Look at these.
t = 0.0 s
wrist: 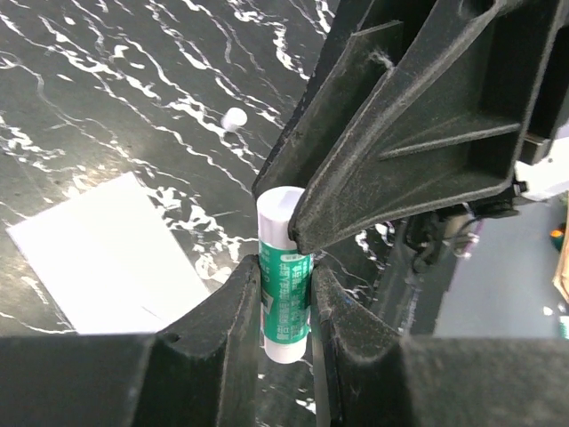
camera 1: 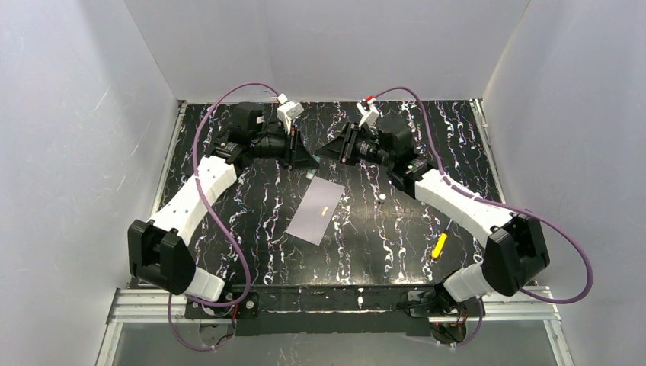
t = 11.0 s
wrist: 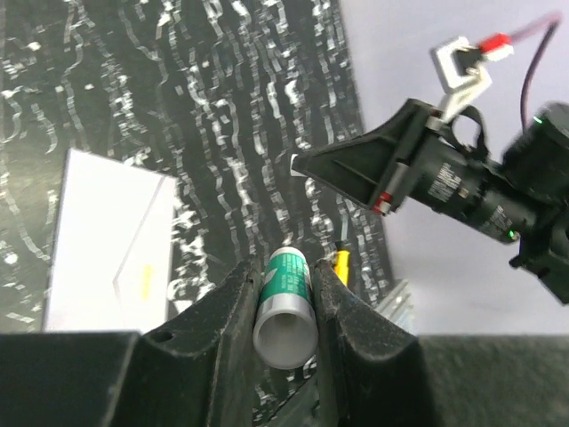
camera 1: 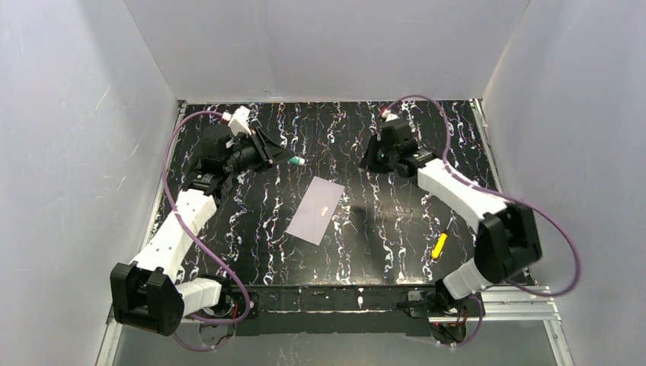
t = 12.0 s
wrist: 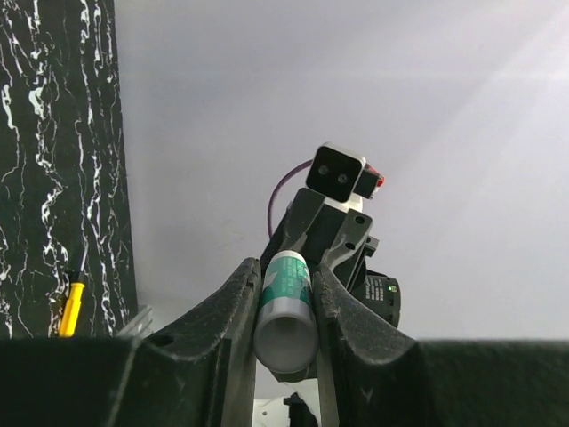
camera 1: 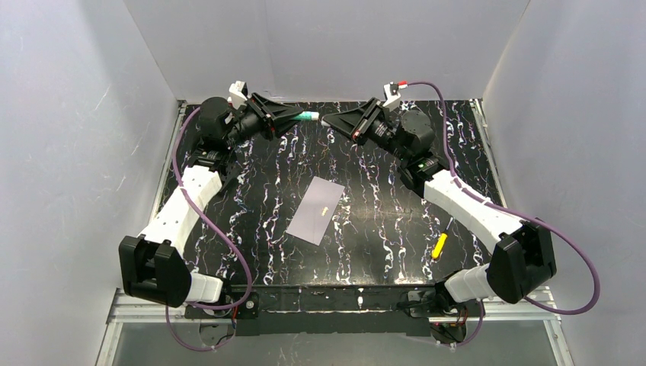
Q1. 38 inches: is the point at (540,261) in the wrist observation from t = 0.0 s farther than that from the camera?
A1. nope

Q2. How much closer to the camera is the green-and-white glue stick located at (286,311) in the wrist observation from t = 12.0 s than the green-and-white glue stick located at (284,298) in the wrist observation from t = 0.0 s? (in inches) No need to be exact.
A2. 1 inch

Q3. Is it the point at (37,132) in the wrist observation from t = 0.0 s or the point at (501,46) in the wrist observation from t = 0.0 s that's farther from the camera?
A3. the point at (37,132) in the wrist observation from t = 0.0 s

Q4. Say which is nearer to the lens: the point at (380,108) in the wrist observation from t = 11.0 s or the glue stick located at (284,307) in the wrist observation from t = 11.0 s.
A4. the glue stick located at (284,307) in the wrist observation from t = 11.0 s

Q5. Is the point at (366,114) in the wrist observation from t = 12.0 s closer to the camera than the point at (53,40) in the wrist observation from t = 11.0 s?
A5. nope

